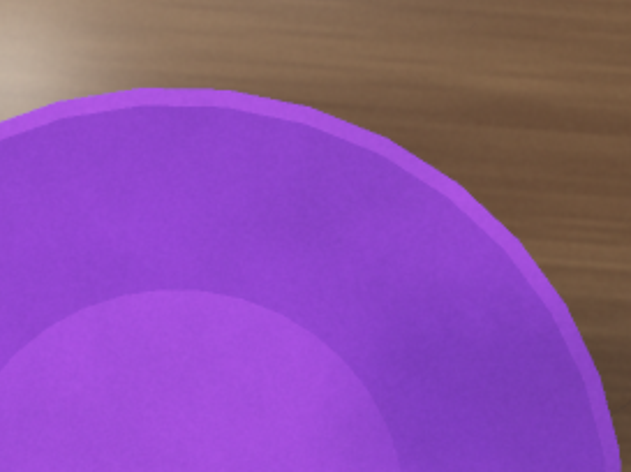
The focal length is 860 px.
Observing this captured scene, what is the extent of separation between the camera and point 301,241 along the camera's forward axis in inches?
6.87

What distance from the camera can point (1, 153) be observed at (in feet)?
0.51

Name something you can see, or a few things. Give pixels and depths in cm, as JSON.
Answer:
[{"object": "plate", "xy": [172, 429], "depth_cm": 17.9}]

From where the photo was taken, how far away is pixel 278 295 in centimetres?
18.0

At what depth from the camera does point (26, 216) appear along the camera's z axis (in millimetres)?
164

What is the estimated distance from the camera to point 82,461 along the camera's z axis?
0.18 meters

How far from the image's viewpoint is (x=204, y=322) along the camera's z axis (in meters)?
0.18

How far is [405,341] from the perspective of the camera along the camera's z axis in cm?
18.0

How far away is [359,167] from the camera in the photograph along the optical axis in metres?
0.17
